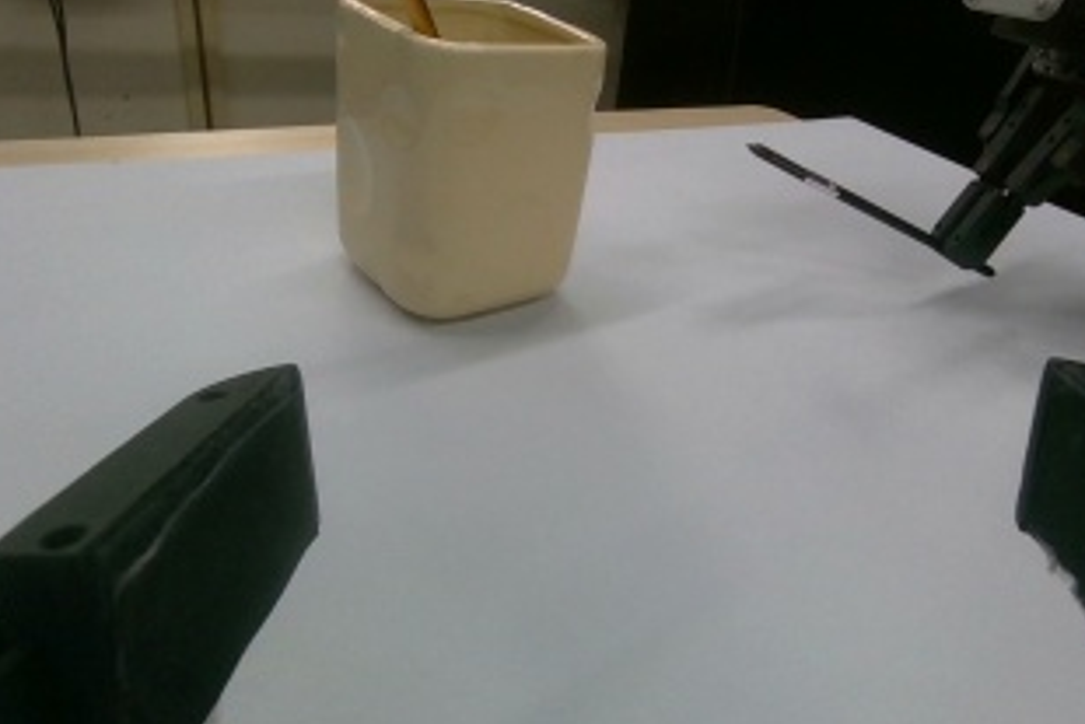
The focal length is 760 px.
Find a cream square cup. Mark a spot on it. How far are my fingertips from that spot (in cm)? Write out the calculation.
Where the fingertips would meet: pixel (657, 392), depth ≈ 11.4 cm
Cream square cup: pixel (463, 106), depth ≈ 25.4 cm
Ahead = object depth − fingertip depth = 25.4 − 11.4 = 14.0 cm
Right of the fingertips ≈ -5.3 cm
Down from the fingertips ≈ -8.7 cm
Straight-line distance = √(ahead² + right² + down²) = √(14.0² + (-5.3)² + (-8.7)²) = 17.3 cm
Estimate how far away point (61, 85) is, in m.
1.211
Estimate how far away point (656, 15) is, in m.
1.435
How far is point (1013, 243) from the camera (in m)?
0.496
